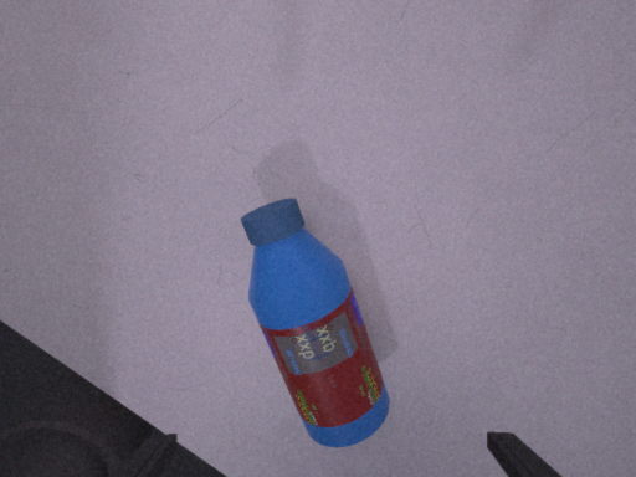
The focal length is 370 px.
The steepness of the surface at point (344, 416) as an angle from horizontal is 6°.
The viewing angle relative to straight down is 18°.
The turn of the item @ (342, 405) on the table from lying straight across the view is 71°.
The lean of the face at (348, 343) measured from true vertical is 49°.
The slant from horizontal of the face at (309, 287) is 35°.
